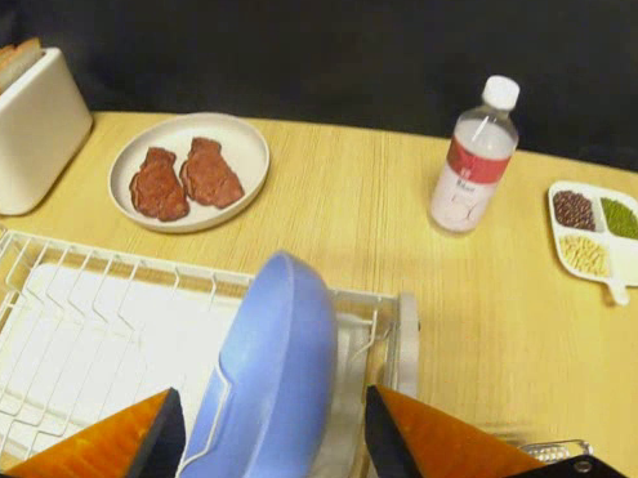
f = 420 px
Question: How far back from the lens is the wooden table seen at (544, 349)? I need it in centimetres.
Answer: 35.0 centimeters from the camera.

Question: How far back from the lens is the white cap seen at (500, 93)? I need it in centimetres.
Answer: 30.1 centimeters from the camera.

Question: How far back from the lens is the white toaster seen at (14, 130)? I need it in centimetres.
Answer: 36.3 centimeters from the camera.

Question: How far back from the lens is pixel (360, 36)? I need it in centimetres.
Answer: 47.8 centimeters from the camera.

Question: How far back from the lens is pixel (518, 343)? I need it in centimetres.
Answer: 35.5 centimeters from the camera.

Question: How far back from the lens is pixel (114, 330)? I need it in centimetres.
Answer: 34.1 centimeters from the camera.

